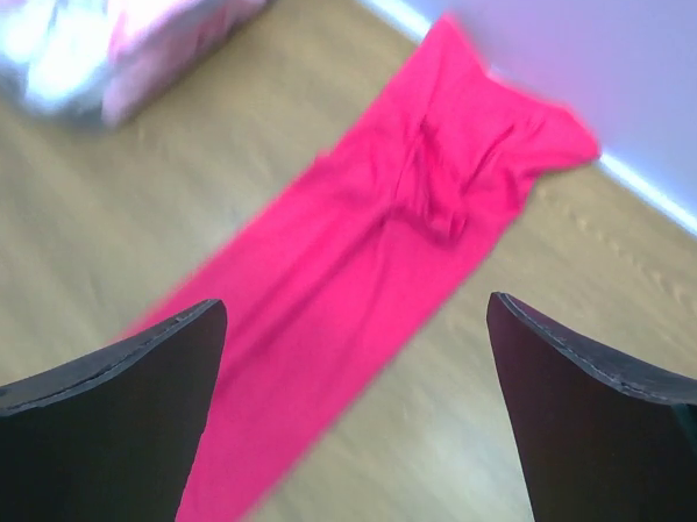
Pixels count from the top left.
- How far sideways must you move the gripper to be aligned with the fabric at pixel [328, 283], in inches? Answer in JSON. Count right as positive.
- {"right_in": -1.4}
- Approach-axis distance from fingertips to the fabric at pixel [328, 283], please. I need it in inches. Answer in JSON.
- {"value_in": 7.2}
